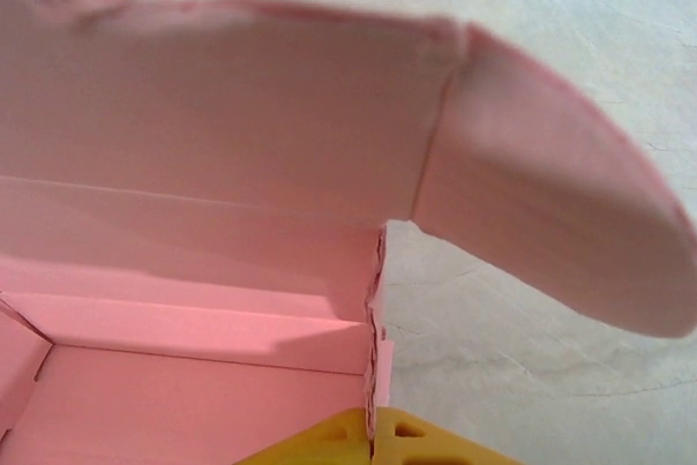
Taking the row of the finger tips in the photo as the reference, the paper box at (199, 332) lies above it.
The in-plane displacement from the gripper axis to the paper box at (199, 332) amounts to 6.3 centimetres left and 2.4 centimetres down.
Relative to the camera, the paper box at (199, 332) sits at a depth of 16.7 centimetres.
